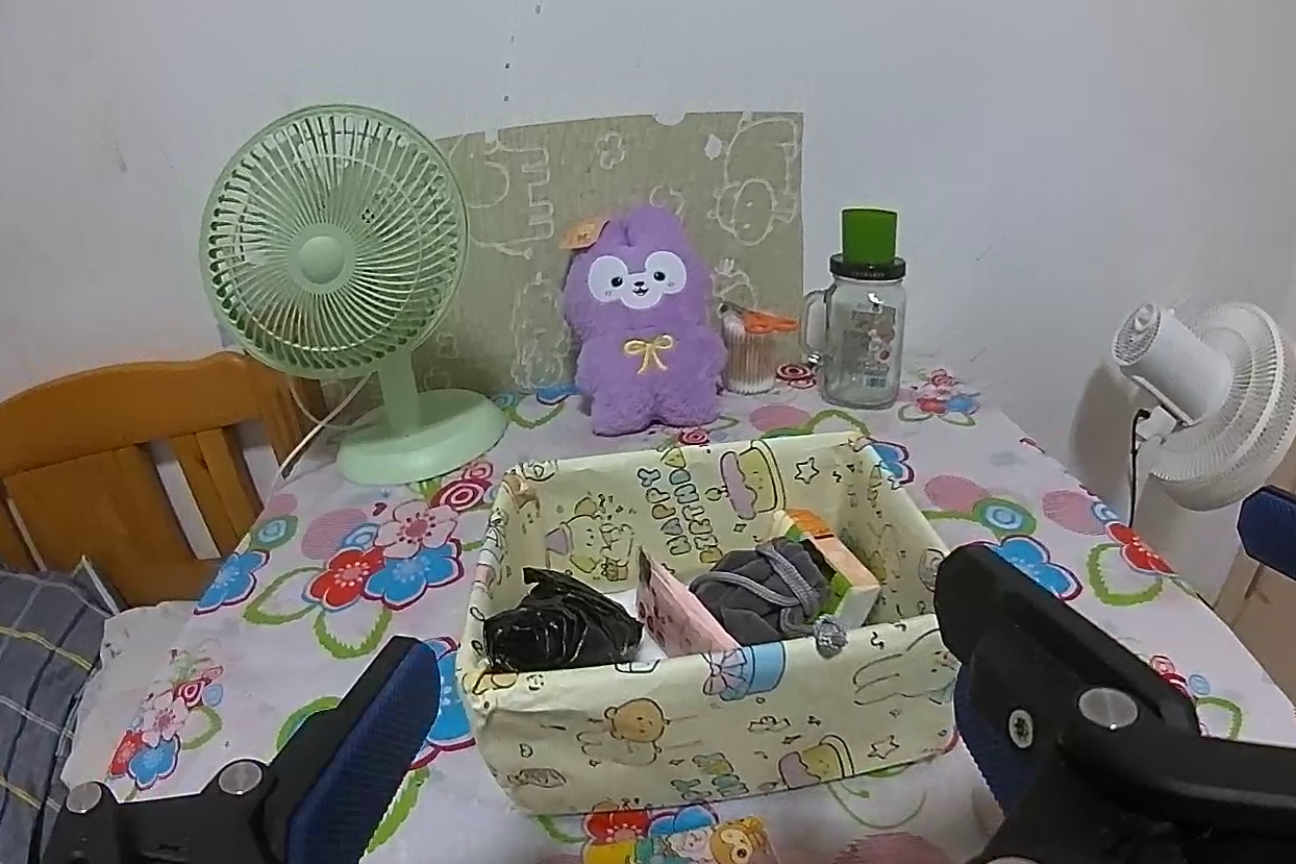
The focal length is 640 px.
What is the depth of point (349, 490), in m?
0.514
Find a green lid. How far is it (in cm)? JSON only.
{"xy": [869, 230], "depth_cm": 53.3}
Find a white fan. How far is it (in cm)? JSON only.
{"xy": [1227, 380], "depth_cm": 59.3}
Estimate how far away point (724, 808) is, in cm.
25.4
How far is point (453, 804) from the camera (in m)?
0.255
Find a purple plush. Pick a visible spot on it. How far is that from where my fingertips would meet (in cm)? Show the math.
Where the fingertips would meet: pixel (692, 630), depth ≈ 13.1 cm
Purple plush: pixel (637, 291), depth ≈ 56.6 cm
Forward = object depth - fingertip depth = 56.6 - 13.1 = 43.5 cm
Right of the fingertips ≈ -5.1 cm
Down from the fingertips ≈ -19.0 cm
Straight-line distance = √(forward² + right² + down²) = √(43.5² + (-5.1)² + (-19.0)²) = 47.7 cm
